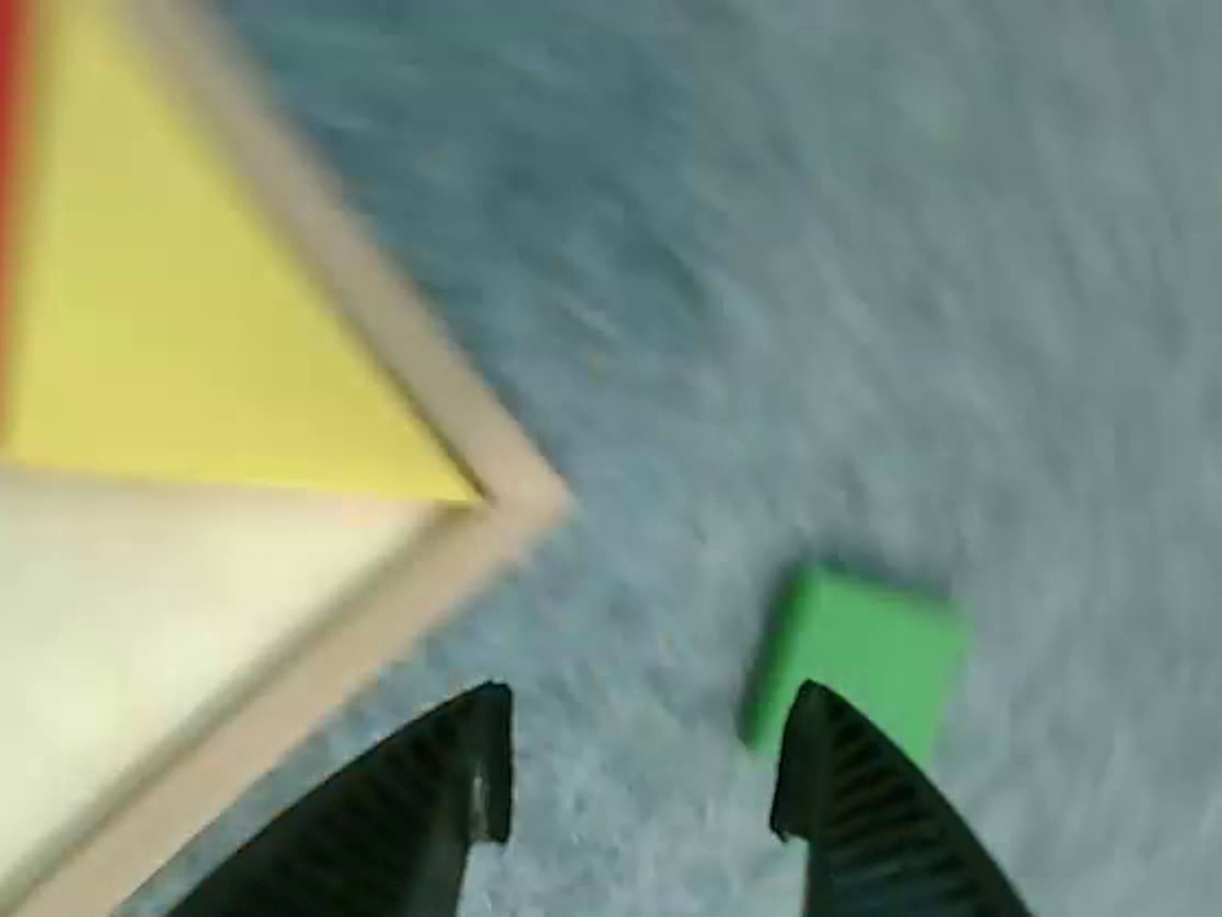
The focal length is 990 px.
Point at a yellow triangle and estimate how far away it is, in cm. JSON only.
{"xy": [170, 345], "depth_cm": 14.3}
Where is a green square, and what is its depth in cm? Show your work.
Pixel: (883, 646)
Opposite edges: (765, 652), (942, 703)
Span in the image = sqrt((942 - 765)**2 + (703 - 652)**2) = 184 px
Actual span ~ 3.6 cm
Distance from the camera = focal length * actual span / span in the image = 990 * 3.6 / 184 = 19.4 cm
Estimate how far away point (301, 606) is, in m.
0.160
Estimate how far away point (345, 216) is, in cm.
14.8
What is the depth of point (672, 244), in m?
0.171
